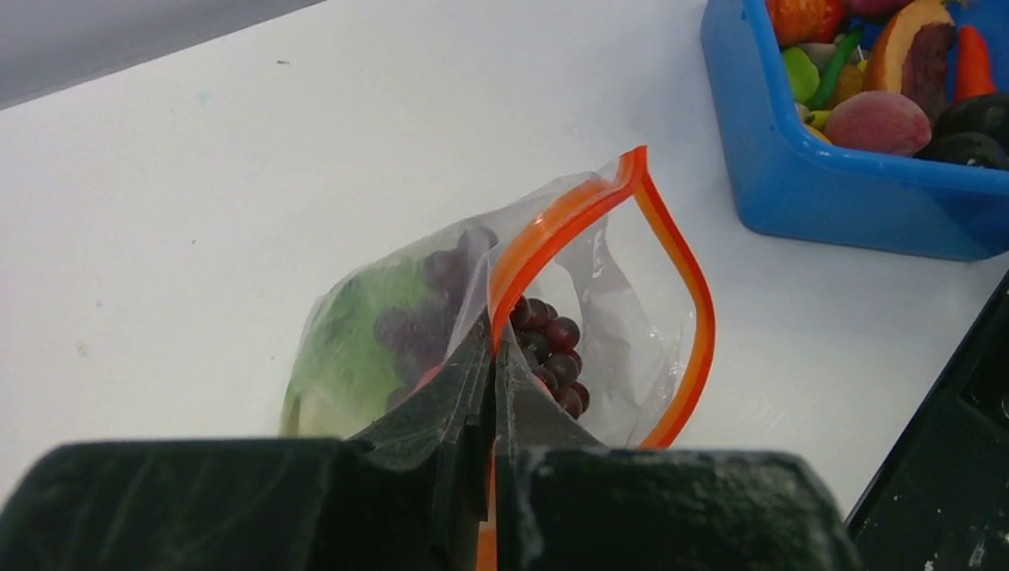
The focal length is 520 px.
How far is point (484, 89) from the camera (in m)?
0.535
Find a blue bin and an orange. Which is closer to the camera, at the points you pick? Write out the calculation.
Blue bin: pixel (825, 193), depth ≈ 40.6 cm
Orange: pixel (793, 32), depth ≈ 54.4 cm
Compare the depths: 40.6 < 54.4
Closer: blue bin
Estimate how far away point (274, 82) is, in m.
0.506
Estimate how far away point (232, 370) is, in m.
0.357
